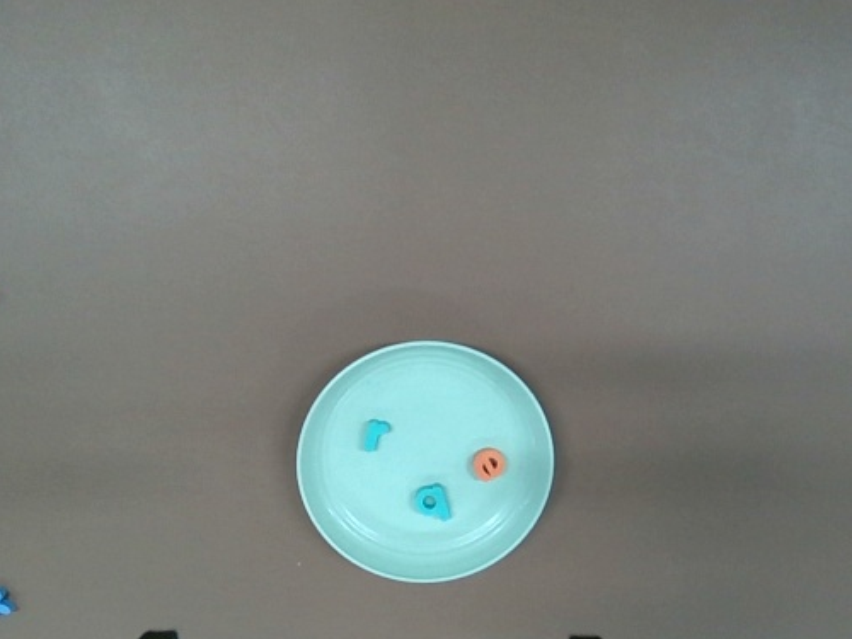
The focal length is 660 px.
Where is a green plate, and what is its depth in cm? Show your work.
Pixel: (437, 387)
Opposite edges: (295, 461), (554, 461)
Span in the image = 554 - 295 = 259 px
Physical span ≈ 20.0 cm
Depth = focal length · physical span / span in the image = 660 · 20.0 / 259 = 51.0 cm
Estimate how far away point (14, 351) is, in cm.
50.5
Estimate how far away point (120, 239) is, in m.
0.483
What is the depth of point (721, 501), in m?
0.546
